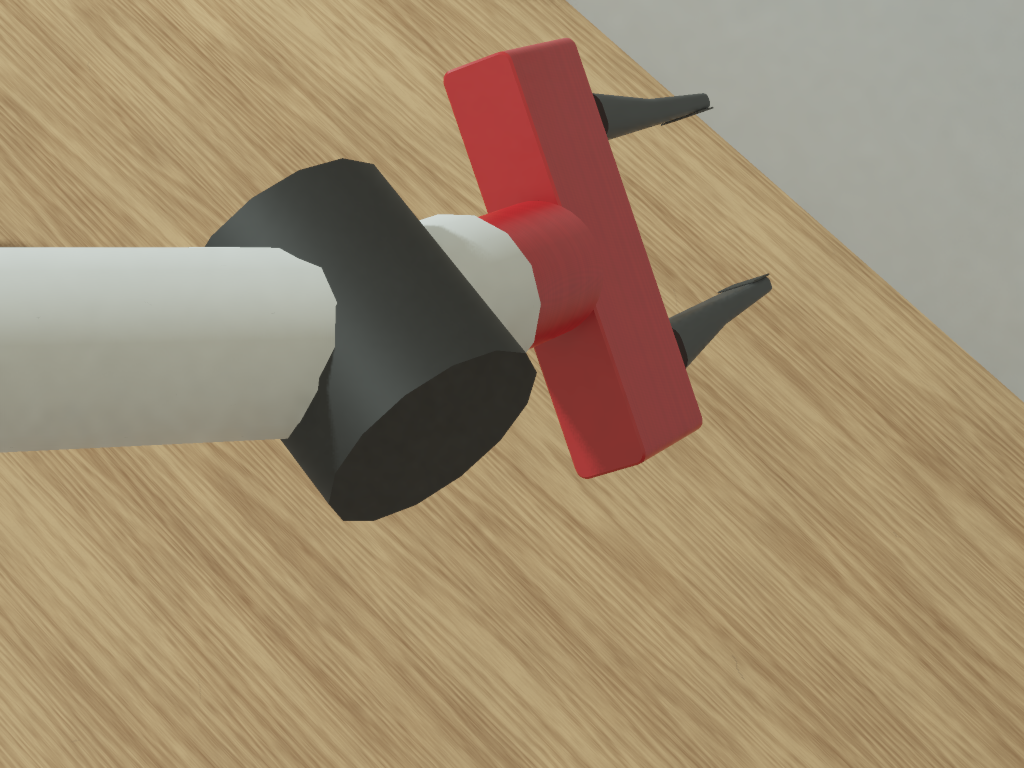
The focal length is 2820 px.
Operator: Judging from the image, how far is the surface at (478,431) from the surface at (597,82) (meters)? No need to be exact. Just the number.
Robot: 0.6
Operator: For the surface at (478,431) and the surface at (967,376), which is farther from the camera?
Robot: surface at (967,376)
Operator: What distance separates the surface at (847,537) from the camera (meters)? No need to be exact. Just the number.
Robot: 1.3
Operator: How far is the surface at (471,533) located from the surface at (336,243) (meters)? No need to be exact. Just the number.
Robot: 0.5
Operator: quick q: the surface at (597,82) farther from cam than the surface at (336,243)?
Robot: yes
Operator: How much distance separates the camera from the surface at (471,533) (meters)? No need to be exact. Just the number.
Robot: 1.3
